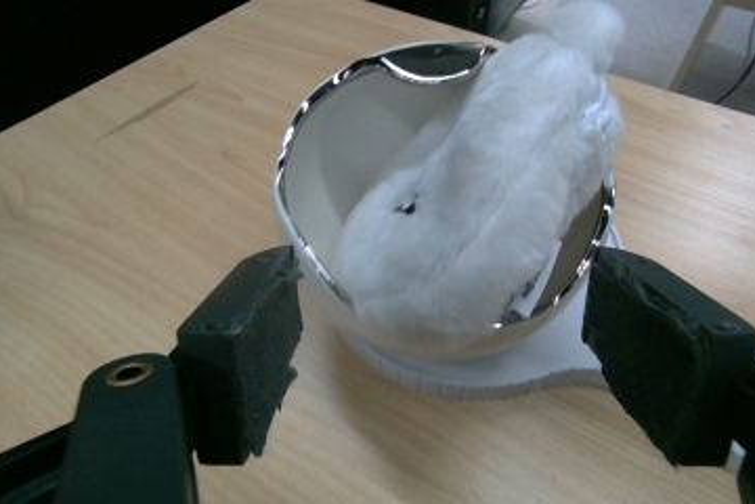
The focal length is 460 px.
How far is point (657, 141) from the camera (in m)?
0.33
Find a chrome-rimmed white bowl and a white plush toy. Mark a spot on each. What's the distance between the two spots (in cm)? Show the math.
Chrome-rimmed white bowl: at (365, 110), depth ≈ 20.7 cm
White plush toy: at (458, 223), depth ≈ 12.0 cm
Gap across the image ≈ 6.5 cm
Depth gap = 20.7 - 12.0 = 8.7 cm
Total distance = sqrt(gap across the image^2 + depth gap^2) = sqrt(6.5^2 + 8.7^2) = 10.9 cm
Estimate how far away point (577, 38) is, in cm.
13.9
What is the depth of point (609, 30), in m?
0.14
